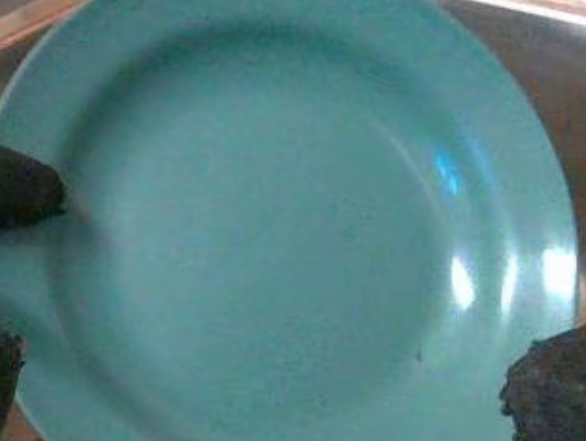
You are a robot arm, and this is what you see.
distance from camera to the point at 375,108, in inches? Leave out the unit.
12.5

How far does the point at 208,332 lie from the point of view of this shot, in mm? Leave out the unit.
273

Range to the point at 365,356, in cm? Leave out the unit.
28.7

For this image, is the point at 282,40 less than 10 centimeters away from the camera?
No.

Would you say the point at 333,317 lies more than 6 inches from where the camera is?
Yes.

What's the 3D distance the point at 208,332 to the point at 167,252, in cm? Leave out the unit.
3.4

